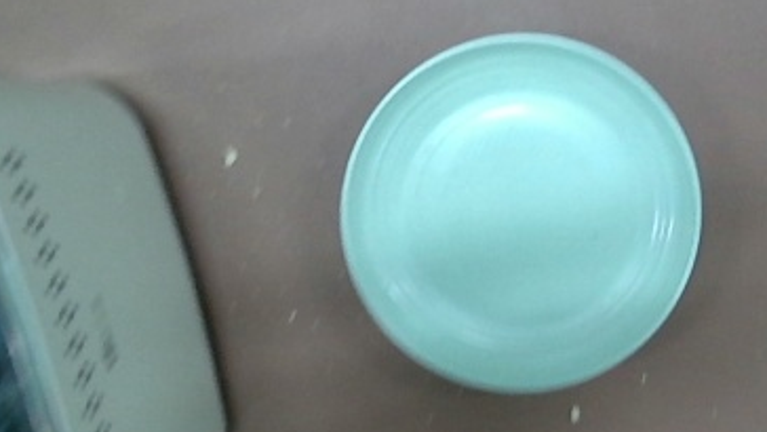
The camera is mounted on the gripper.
**Measuring sideways from the toaster, which edge of the frame, right or left, could a ruler reach only in the longest distance?**
Right.

**Suppose the toaster gets flicked horizontally so it leaves the picture as soon as possible. Does it go left or right?**
Left.

**Which half of the picture (left or right) would you mask so that the part of the plate near (521, 192) disappears?**
Right.

